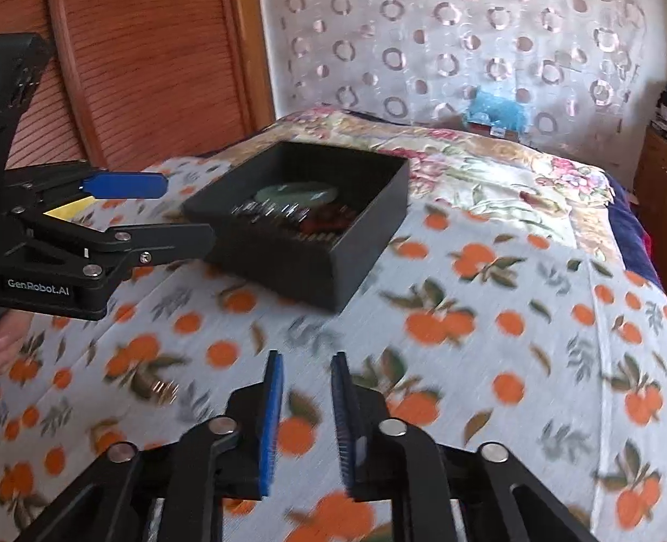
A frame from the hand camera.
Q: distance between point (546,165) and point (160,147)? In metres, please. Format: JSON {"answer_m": 1.382}
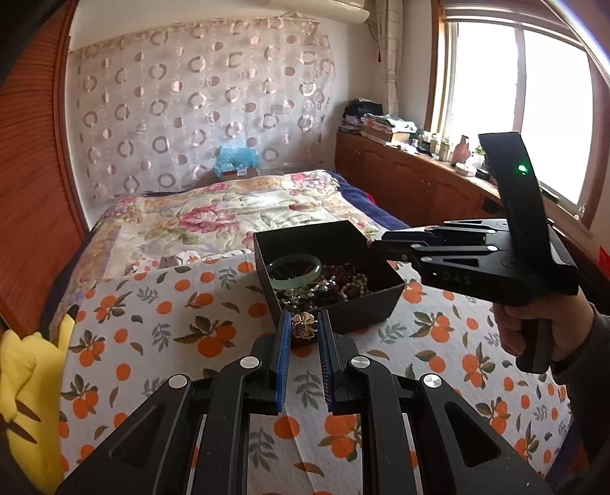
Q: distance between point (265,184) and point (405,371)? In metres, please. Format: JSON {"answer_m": 1.249}
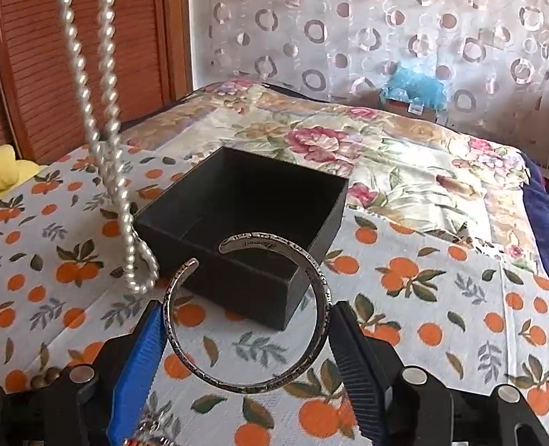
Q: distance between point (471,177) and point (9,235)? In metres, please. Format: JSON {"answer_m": 1.201}
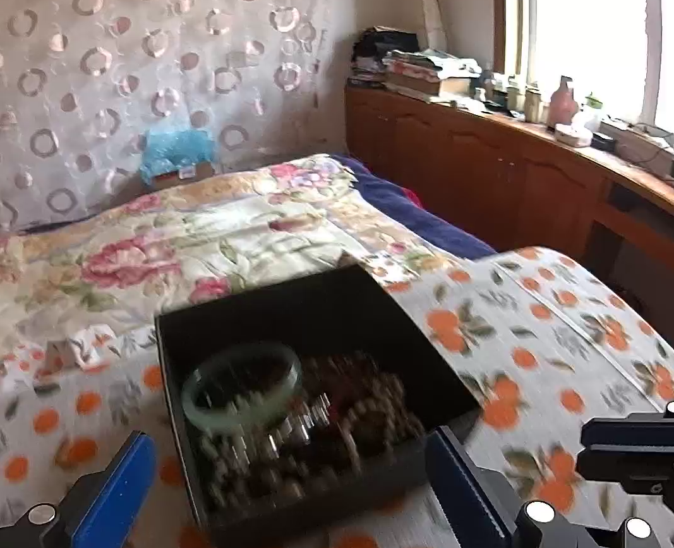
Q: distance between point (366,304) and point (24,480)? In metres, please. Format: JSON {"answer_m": 0.243}
